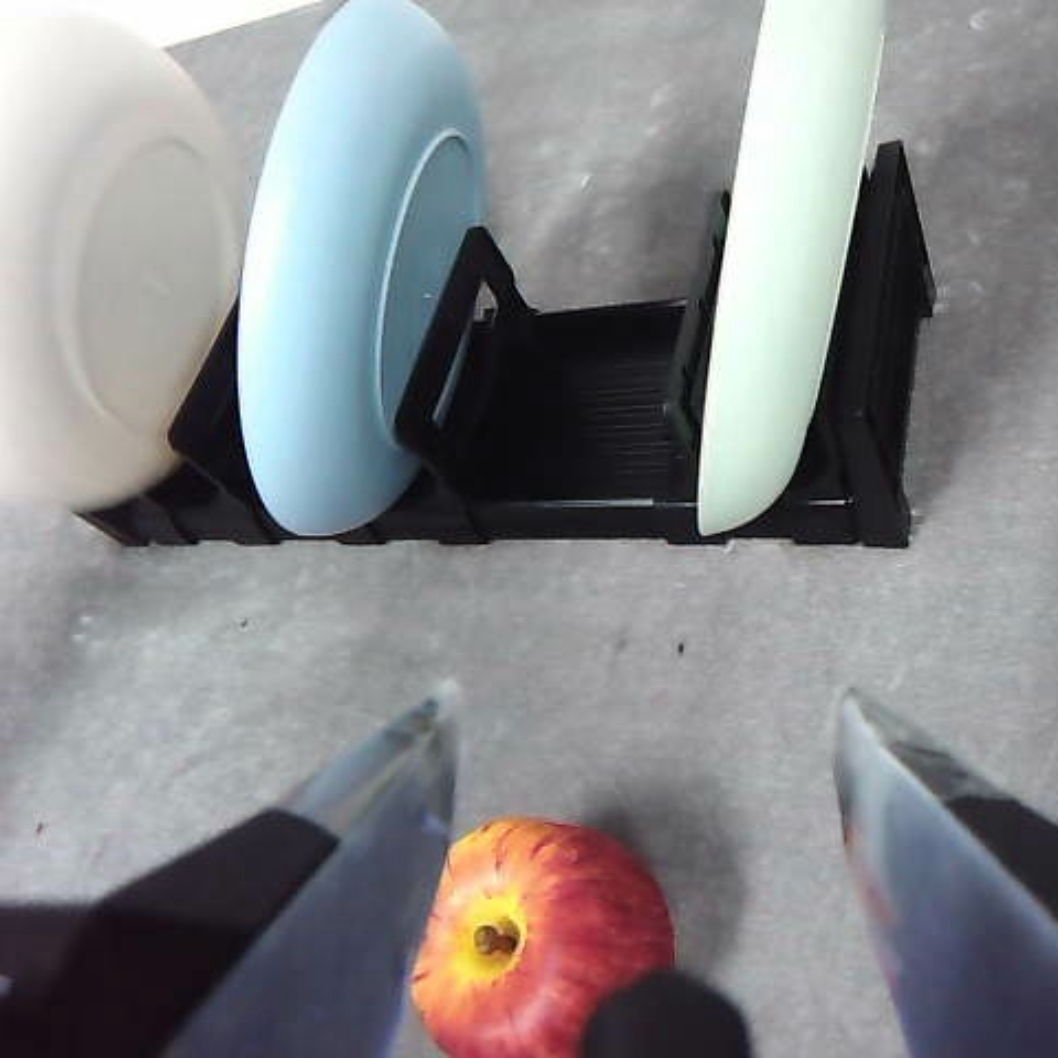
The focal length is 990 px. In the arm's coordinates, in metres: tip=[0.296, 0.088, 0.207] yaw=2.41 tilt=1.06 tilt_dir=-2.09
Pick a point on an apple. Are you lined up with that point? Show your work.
Apple: pixel (547, 920)
Spot straight below the gripper: (876, 1016)
Error right in the picture ~ -0.074 m
Error up in the picture ~ 0.015 m
Picture right, in the arm's axes = (cos(yaw), sin(yaw)) = (cos(2.41), sin(2.41)) = (-0.744, 0.668)
Picture up, in the arm's axes = (-sin(yaw), cos(yaw)) = (-0.668, -0.744)
Move = error right * picture right + error up * picture up = -0.074 * (-0.744, 0.668) + 0.015 * (-0.668, -0.744) = (0.045, -0.061) m
Target = tip + move = (0.296, 0.088) + (0.045, -0.061) = (0.341, 0.027) m
Length of the move = sqrt(0.045**2 + (-0.061)**2) = 0.076 m
Lined up (within 0.02 m)? 0.076 >= 0.02, so no
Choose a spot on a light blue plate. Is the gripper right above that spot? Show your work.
Light blue plate: pixel (371, 197)
Spot straight below the gripper: (876, 1016)
Error right in the picture ~ -0.098 m
Error up in the picture ~ 0.198 m
Picture right, in the arm's axes = (cos(yaw), sin(yaw)) = (cos(2.41), sin(2.41)) = (-0.744, 0.668)
Picture up, in the arm's axes = (-sin(yaw), cos(yaw)) = (-0.668, -0.744)
Move = error right * picture right + error up * picture up = -0.098 * (-0.744, 0.668) + 0.198 * (-0.668, -0.744) = (-0.059, -0.213) m
Target = tip + move = (0.296, 0.088) + (-0.059, -0.213) = (0.237, -0.125) m
Length of the move = sqrt((-0.059)**2 + (-0.213)**2) = 0.221 m
Lined up (within 0.02 m)? 0.221 >= 0.02, so no
